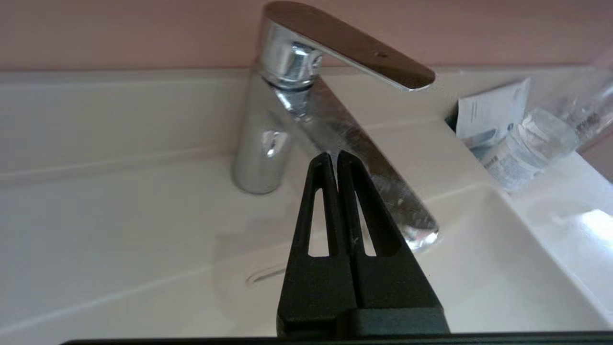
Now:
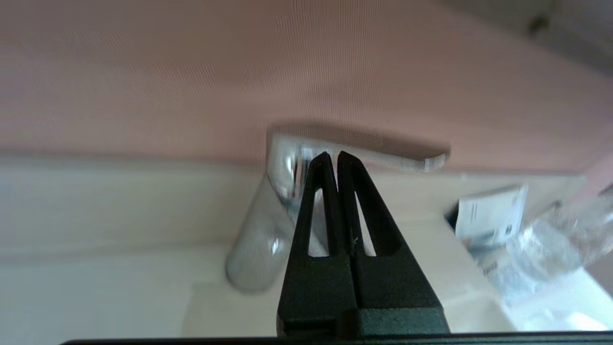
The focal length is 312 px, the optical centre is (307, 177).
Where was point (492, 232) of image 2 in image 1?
[493, 131]
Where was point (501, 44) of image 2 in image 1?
out of view
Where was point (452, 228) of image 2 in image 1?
[452, 129]
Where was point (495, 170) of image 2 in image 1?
[496, 65]
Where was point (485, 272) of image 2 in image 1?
[486, 166]
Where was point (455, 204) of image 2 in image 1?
[454, 105]
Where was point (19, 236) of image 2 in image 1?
[35, 156]
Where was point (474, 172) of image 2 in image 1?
[473, 67]
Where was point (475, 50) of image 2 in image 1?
out of view
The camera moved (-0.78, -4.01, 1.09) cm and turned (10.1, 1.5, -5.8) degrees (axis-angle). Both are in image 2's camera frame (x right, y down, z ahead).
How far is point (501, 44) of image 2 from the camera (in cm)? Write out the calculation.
Match in image 1: out of view, so can't triangulate
Estimated depth ≈ 26.5 cm
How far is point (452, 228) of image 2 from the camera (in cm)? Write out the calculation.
Match in image 1: (452, 129)
Lens distortion: small
Without the rotation = (452, 129) rotated by (-10.1, -1.5, 5.8) degrees = (442, 199)
Parallax in y = 199 - 228 = -29 px
Pixels from centre = 199 - 177 = 22 px
Depth = (focal length · move down - pixels from centre · move ahead) / parallax = (312 · (-4.01) - 22 · 1.09) / (-29) = (-1251.12 - 23.98) / (-29) = -1275.1 / (-29) = 44.0 cm
